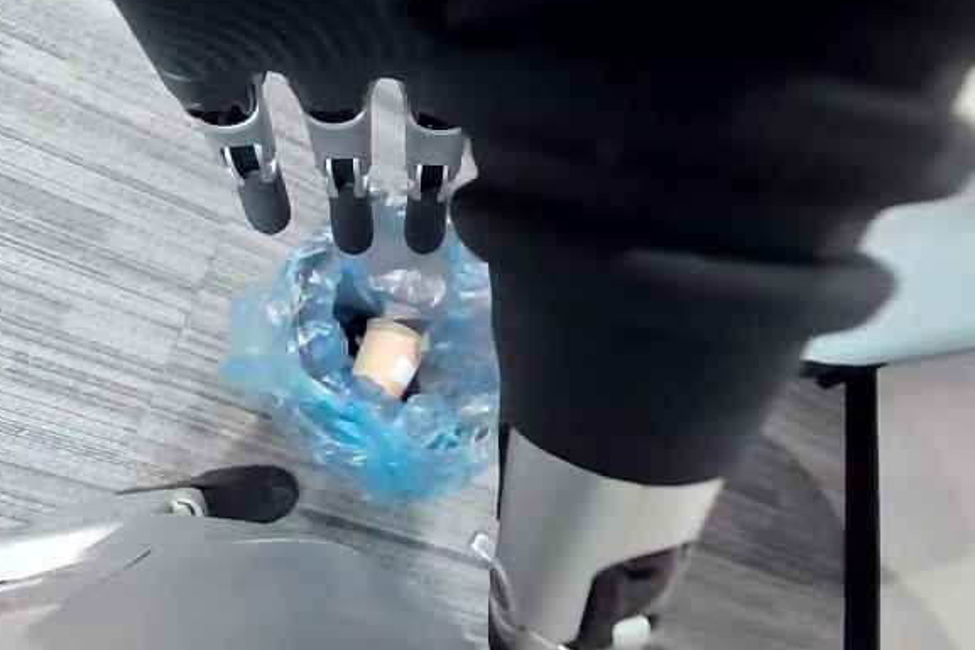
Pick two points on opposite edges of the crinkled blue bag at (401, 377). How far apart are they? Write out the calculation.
Actual size ≈ 21.1 cm
Edge pixels: (294, 254), (480, 468)
Size in pixels = sqrt((480 - 294)^2 + (468 - 254)^2) = 284 px
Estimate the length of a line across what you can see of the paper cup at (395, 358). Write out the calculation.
Actual size ≈ 7.2 cm
Edge pixels: (362, 342), (416, 369)
Size in pixels = sqrt((416 - 362)^2 + (369 - 342)^2) = 60 px
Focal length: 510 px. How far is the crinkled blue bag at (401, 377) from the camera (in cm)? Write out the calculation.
Distance = focal length * actual size / size in pixels = 510 * 21.1 / 284 = 37.9 cm
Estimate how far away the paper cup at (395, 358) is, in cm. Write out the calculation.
Distance = focal length * actual size / size in pixels = 510 * 7.2 / 60 = 61.2 cm
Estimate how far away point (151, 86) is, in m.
0.613
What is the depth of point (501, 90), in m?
0.054
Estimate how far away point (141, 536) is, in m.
0.235
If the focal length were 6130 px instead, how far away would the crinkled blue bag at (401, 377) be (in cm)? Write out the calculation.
Distance = focal length * actual size / size in pixels = 6130 * 21.1 / 284 = 455.4 cm
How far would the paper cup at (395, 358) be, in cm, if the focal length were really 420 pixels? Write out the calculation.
Distance = focal length * actual size / size in pixels = 420 * 7.2 / 60 = 50.4 cm
